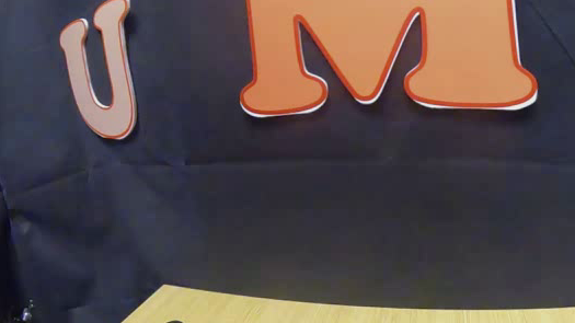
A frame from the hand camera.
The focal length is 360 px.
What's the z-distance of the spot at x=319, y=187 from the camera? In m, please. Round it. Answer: 0.50 m
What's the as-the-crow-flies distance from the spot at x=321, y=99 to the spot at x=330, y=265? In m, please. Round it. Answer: 0.32 m
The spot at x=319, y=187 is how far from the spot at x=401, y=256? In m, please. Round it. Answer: 0.18 m
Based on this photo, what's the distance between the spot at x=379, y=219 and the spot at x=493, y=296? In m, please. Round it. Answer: 0.26 m
